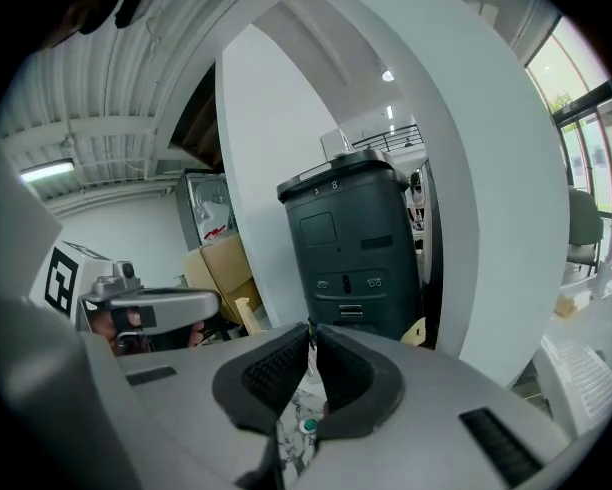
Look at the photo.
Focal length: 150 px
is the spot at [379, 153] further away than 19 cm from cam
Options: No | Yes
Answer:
Yes
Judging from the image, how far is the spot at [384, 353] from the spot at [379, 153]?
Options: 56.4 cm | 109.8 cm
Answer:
56.4 cm
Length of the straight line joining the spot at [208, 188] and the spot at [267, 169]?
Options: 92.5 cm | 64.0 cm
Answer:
92.5 cm
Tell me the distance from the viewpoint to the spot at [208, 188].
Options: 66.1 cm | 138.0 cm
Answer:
138.0 cm
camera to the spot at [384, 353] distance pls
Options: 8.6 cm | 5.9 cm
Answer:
5.9 cm
